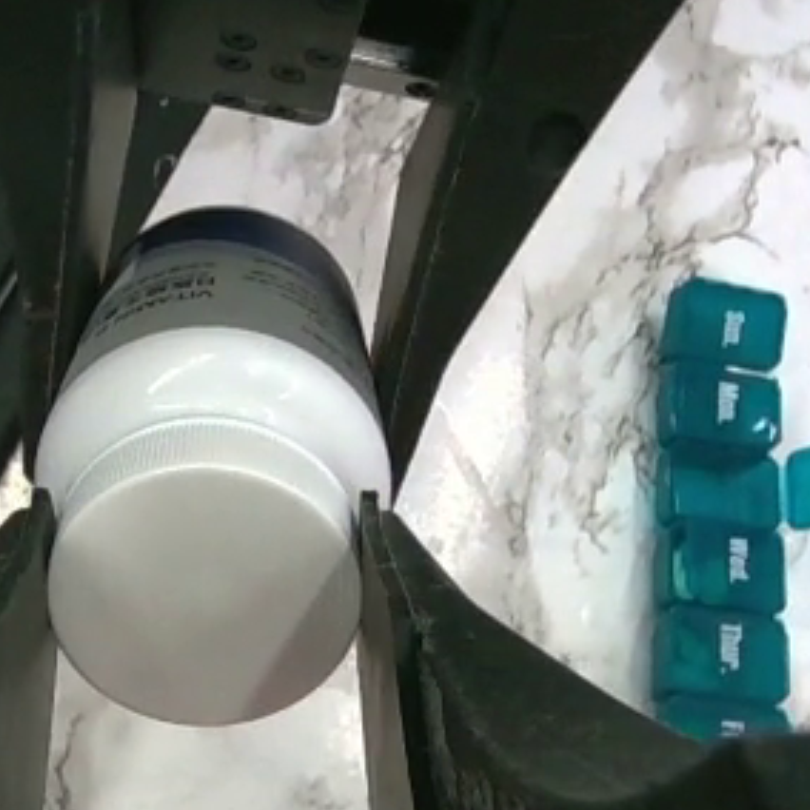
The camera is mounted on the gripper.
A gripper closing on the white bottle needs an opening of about 43 mm.
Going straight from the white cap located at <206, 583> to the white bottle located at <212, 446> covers 17 mm.
